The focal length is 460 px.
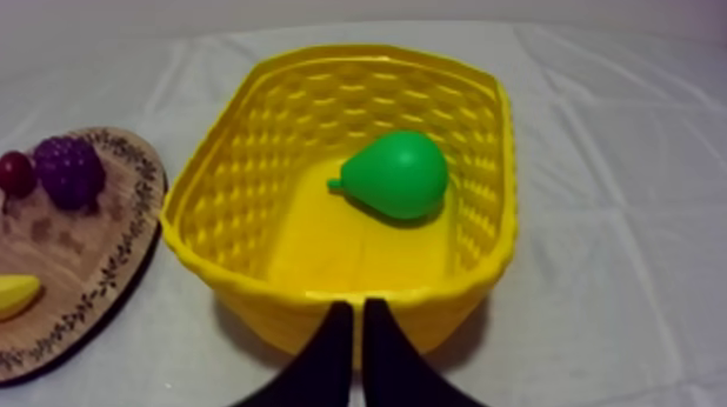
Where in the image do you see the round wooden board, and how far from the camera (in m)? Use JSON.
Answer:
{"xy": [108, 265], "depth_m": 0.314}

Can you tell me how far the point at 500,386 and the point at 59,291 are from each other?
0.334m

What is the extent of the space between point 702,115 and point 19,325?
0.735m

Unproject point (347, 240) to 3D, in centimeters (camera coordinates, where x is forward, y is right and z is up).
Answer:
(33.3, -1.2, -2.7)

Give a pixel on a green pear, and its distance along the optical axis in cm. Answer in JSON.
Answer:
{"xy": [398, 173], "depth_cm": 32.0}

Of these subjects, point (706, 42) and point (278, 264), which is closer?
point (278, 264)

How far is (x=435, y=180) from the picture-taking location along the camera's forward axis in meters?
0.325

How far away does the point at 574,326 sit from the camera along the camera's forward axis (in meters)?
0.274

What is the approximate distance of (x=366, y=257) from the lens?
32.2 centimetres

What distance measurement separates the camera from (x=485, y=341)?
0.272 m

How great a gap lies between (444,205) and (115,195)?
28.8cm

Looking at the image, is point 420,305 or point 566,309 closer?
point 420,305

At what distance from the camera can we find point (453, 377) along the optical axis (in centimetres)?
25.7

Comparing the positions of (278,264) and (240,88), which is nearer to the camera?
(240,88)

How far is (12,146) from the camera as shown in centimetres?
45.4

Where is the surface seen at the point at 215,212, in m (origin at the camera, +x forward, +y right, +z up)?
(0.268, -0.090, -0.005)

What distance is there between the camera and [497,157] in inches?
11.13

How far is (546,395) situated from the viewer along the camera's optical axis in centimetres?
24.3

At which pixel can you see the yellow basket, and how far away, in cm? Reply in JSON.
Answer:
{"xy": [214, 212], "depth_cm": 26.9}

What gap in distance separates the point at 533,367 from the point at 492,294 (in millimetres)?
59

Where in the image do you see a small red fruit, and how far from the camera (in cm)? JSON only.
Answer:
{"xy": [14, 173], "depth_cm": 36.9}
